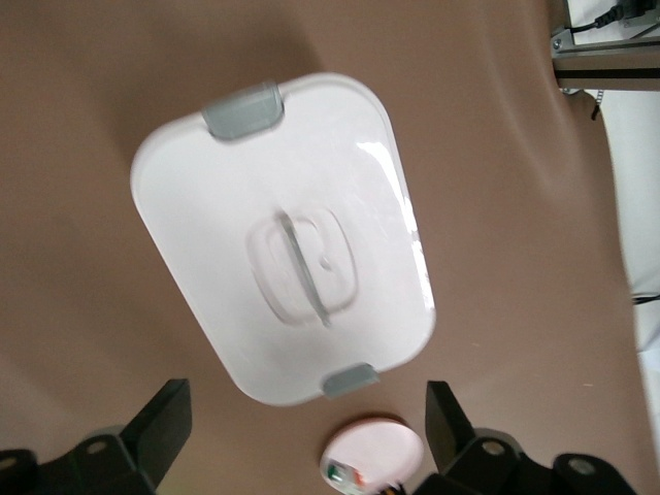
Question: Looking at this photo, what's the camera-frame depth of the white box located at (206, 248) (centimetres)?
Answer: It's roughly 36.5 centimetres from the lens.

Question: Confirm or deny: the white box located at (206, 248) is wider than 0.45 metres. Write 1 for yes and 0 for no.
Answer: 0

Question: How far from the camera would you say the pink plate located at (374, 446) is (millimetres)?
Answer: Depth: 710 millimetres.

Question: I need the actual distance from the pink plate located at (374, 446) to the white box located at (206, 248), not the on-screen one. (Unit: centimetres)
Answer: Around 52.7 centimetres, point to point.

